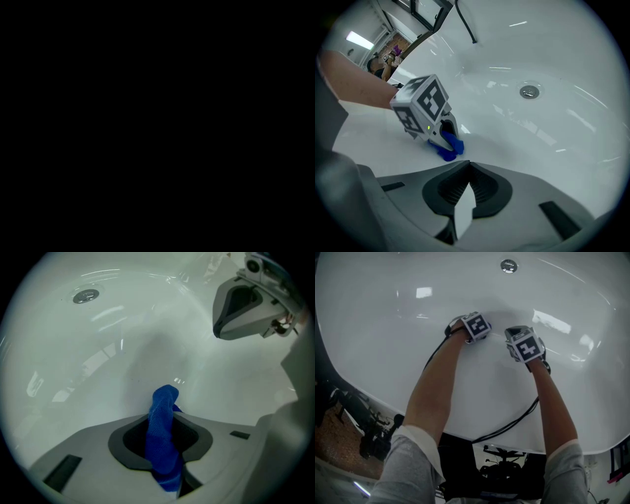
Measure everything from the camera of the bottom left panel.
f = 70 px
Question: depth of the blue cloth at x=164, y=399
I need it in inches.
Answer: Looks like 3.5 in.

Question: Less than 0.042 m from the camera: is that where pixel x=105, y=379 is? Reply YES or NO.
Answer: NO

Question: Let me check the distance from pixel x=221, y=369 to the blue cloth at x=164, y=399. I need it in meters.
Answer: 0.190 m

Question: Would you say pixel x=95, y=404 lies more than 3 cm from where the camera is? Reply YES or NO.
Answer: YES

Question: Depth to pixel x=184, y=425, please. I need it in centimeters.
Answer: Maybe 6.3 cm.

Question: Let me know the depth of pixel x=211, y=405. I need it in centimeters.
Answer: 13.8 cm from the camera.

